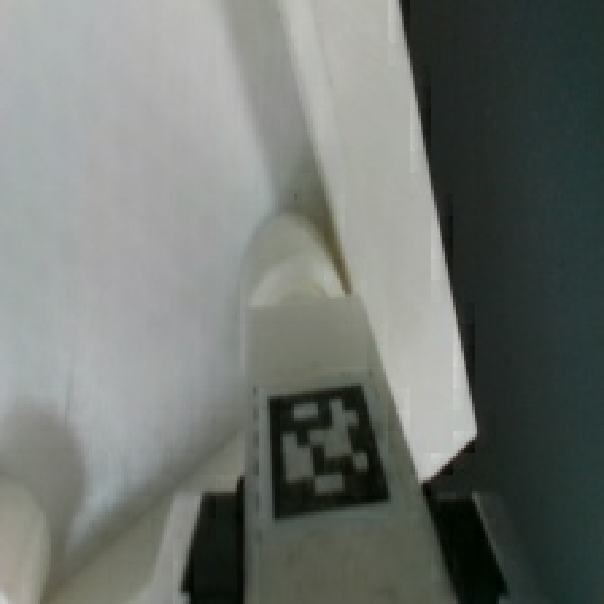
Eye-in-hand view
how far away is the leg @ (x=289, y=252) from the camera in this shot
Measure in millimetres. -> 126 mm.
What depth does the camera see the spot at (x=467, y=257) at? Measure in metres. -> 0.159 m.
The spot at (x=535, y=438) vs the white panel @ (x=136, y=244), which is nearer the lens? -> The white panel @ (x=136, y=244).
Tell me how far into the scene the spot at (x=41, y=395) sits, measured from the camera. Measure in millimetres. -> 144 mm.
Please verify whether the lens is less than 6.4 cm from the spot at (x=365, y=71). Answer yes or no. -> No.
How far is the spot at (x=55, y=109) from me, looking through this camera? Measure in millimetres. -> 127 mm.
